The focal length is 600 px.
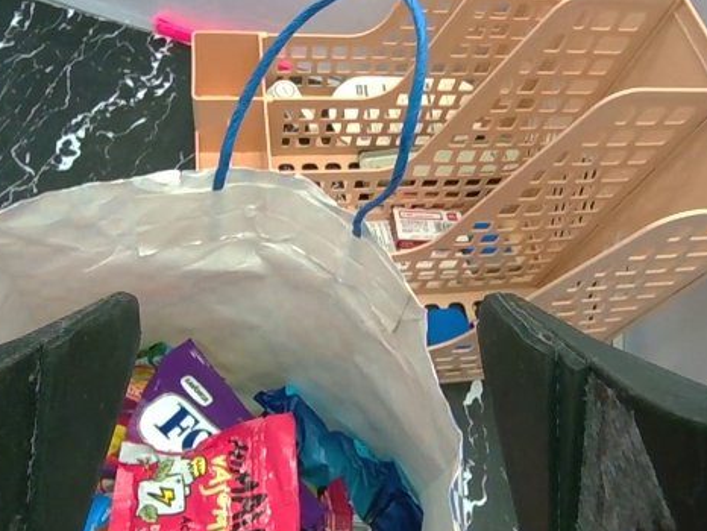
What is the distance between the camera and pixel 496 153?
0.507 metres

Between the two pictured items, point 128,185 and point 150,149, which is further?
point 150,149

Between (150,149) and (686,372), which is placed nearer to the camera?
(686,372)

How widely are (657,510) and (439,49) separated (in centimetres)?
47.2

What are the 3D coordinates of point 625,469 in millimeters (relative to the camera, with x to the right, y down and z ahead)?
(36, 27, 81)

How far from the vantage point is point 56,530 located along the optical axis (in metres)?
0.104

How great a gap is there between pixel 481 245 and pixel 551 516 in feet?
1.232

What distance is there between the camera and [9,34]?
2.011ft

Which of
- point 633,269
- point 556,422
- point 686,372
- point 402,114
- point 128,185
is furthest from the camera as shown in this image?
point 402,114

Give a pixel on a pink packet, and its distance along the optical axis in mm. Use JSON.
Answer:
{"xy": [208, 505], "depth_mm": 310}

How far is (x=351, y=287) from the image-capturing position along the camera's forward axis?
309 mm

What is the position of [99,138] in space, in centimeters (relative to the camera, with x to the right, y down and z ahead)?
(-24.9, -12.4, 57.3)

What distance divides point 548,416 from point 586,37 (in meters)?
0.362

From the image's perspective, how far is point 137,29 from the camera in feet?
2.119

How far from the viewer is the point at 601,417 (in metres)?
0.088

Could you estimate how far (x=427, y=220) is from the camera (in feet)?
1.834

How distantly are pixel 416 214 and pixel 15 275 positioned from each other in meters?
0.360

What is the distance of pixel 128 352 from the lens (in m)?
0.140
